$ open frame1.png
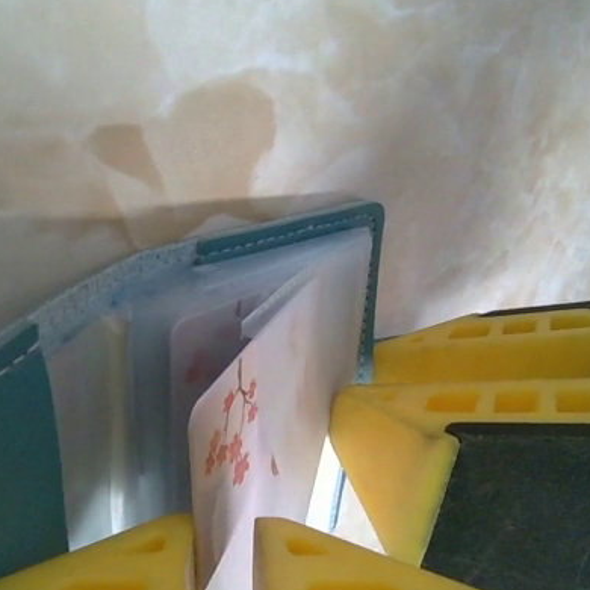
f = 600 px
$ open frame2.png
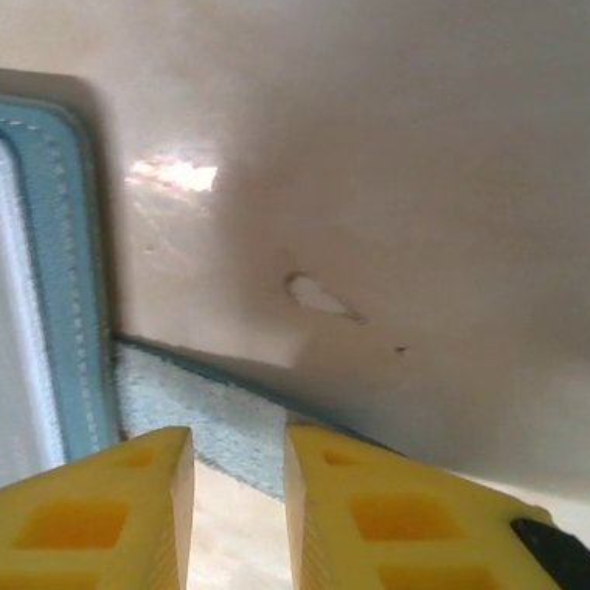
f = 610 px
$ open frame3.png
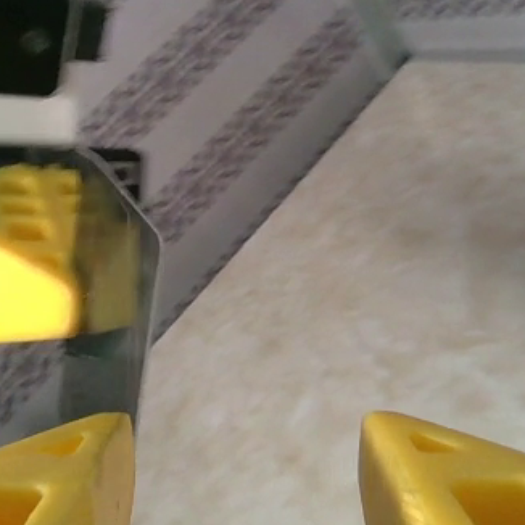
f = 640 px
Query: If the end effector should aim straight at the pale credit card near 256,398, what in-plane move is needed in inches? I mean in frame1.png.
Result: The end effector points straight at the pale credit card near 256,398 after shifting 0.2 inches to the right and 0.6 inches up.
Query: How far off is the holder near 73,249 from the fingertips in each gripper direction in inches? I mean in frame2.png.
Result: Reaching the holder near 73,249 means the fingers travel 0.9 inches to the left, 1.2 inches up and 0.3 inches forward.
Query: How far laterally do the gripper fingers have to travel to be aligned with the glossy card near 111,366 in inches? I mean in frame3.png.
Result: Centering the tool tip on the glossy card near 111,366 calls for a sideways translation of 1.2 inches to the left.
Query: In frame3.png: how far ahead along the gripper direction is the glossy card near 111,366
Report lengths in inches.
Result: The approach depth from the fingertips to the glossy card near 111,366 is about 1.9 inches.
